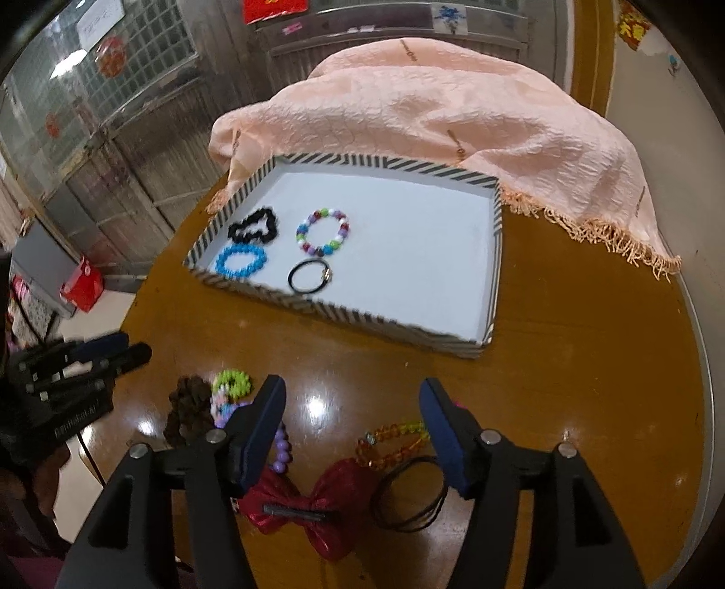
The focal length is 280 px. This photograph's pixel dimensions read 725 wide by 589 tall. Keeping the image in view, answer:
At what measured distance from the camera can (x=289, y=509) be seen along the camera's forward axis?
15.5 centimetres

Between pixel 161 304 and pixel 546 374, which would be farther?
pixel 161 304

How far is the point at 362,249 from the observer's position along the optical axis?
29.1 cm

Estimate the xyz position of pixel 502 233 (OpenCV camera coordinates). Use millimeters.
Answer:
(179, -89, 283)

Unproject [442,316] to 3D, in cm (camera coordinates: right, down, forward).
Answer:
(8.1, 0.6, 23.9)

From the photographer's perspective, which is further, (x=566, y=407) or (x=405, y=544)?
(x=566, y=407)

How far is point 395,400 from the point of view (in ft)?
0.688

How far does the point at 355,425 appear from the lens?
20.4 cm

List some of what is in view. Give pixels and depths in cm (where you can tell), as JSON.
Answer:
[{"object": "amber bracelet", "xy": [392, 442]}, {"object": "red bow", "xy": [308, 503], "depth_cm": 16.2}]

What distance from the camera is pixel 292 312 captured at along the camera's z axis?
0.268 meters

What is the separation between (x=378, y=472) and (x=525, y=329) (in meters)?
0.179

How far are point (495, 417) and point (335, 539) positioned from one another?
0.152 metres

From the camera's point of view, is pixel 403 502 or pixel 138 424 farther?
pixel 138 424

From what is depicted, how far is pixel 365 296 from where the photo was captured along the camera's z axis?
0.261m

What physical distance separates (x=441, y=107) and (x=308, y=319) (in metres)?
0.367

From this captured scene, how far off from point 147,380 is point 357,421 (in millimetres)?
247

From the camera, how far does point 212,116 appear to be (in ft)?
2.068

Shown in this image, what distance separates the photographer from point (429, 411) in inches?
3.88
